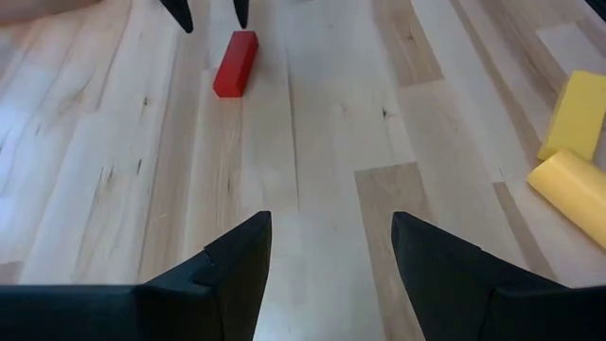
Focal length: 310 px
Is the yellow block near (578, 118) found to the left or right of the red block near (239, 58) in this wrist-cam image?
right
To place the yellow block near (578, 118) at the red block near (239, 58), would a person move it down or up in the picture?
up
From this view, does the red block near (239, 58) appear wider than 15 millimetres? Return a boolean.
true
